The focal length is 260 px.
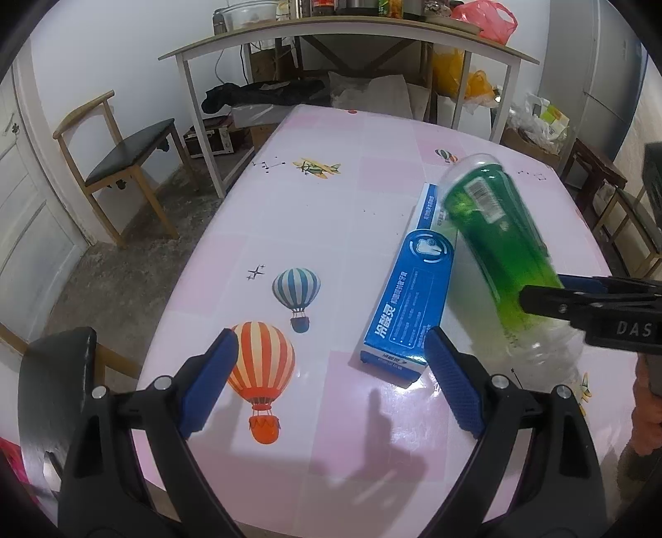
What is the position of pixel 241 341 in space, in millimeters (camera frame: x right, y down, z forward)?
(-71, 60, 185)

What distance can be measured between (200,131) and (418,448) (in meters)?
1.102

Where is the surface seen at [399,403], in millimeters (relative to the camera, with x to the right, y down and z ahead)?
(47, 98, 156)

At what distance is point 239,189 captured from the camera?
314mm

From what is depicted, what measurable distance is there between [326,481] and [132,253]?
124.9 centimetres

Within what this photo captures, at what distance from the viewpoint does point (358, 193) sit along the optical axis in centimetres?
30.2

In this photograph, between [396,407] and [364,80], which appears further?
[364,80]

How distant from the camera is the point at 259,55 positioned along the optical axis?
107.8cm

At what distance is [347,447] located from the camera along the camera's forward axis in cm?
13.7

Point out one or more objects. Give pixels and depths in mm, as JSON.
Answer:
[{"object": "box", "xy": [414, 306], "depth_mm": 167}]

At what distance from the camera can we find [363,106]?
1.008 meters

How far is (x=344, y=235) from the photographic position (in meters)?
0.256

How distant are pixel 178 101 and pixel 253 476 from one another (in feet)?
5.397

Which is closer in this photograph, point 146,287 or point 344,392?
point 344,392

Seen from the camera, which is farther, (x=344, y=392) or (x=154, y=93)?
(x=154, y=93)

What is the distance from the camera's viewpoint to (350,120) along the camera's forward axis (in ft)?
1.544

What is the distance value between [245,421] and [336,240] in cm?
18.3

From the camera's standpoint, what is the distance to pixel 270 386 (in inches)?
6.46
